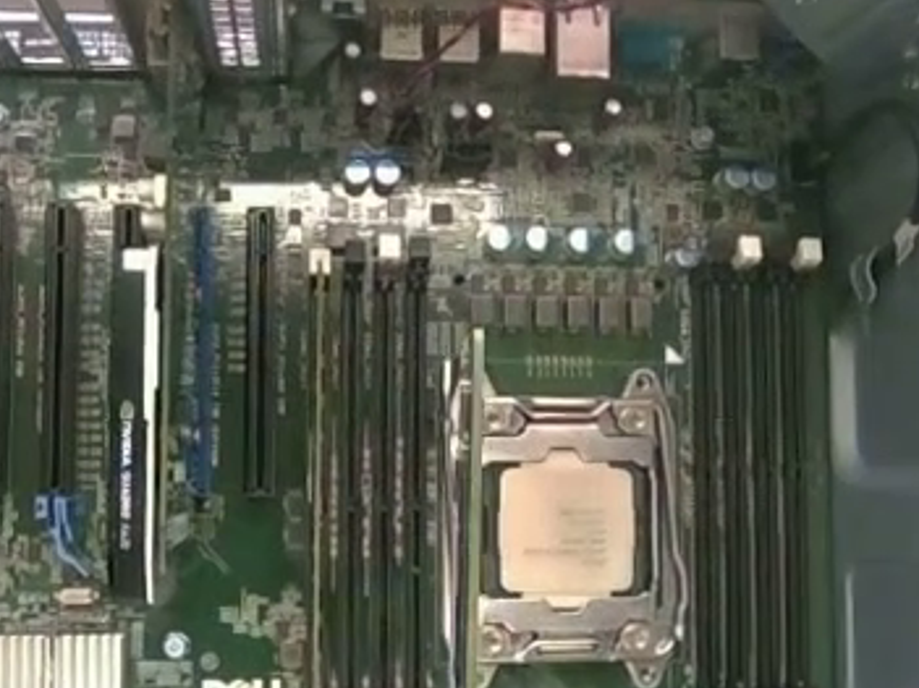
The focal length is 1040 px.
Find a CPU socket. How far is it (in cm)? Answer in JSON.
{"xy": [582, 571], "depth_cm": 32.4}
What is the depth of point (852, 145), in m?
0.327
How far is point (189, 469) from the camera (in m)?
0.307
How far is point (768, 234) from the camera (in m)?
0.337
